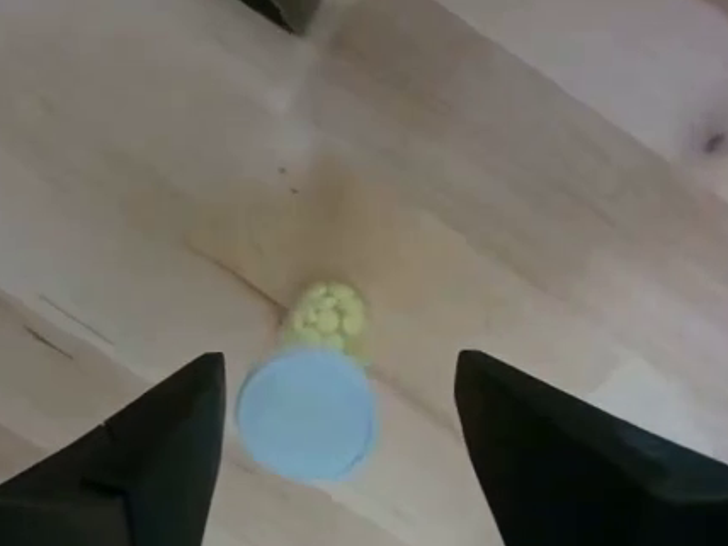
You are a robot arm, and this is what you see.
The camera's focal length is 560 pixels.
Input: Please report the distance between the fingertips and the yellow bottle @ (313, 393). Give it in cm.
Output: Roughly 1.0 cm.
